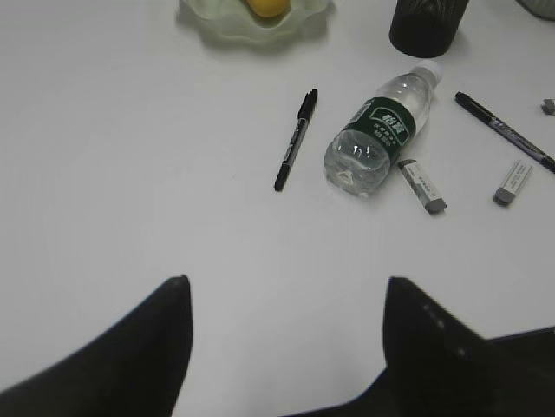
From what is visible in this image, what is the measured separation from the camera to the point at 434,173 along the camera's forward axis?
1.401 ft

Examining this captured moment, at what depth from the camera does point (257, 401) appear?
0.31m

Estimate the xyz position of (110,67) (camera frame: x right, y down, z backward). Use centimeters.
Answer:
(-19.6, -14.9, -50.4)

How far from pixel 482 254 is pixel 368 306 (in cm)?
11.5

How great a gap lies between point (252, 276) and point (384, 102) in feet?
0.66

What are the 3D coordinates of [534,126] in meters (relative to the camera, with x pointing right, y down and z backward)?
(0.277, -0.073, -0.465)

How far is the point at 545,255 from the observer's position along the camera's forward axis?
378 mm

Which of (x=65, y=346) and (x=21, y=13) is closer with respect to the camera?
(x=65, y=346)

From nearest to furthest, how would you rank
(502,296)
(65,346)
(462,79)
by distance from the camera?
(65,346), (502,296), (462,79)

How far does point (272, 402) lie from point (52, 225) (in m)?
0.24

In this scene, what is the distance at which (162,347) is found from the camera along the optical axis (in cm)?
9.6

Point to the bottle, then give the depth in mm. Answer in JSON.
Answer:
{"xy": [378, 135], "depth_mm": 379}

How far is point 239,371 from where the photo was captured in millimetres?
318

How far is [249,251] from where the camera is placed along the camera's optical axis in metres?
0.37

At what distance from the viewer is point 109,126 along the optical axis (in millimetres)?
452

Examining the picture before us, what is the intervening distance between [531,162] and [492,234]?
10.6 cm

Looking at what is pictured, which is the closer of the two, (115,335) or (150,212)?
(115,335)

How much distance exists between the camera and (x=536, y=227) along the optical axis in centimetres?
39.4
